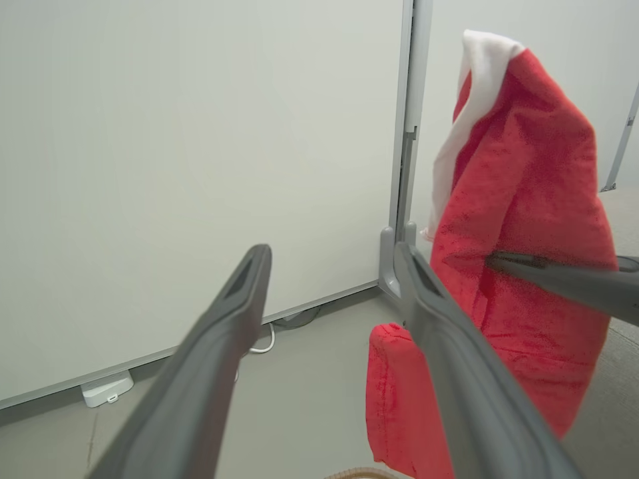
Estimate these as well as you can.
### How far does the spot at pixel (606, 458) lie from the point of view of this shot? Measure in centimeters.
35.8 cm

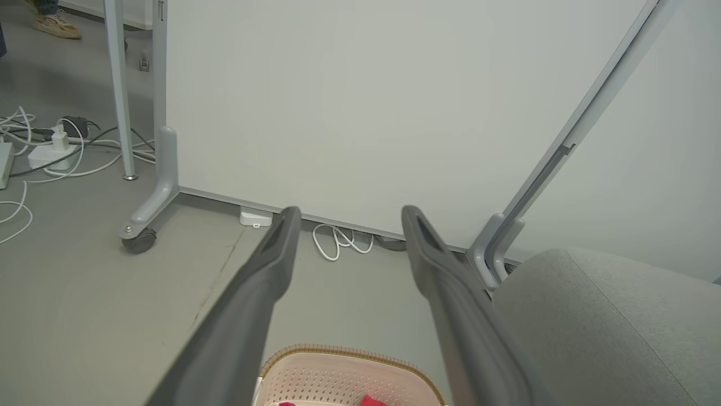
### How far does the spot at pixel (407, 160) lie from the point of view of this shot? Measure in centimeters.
74.3 cm

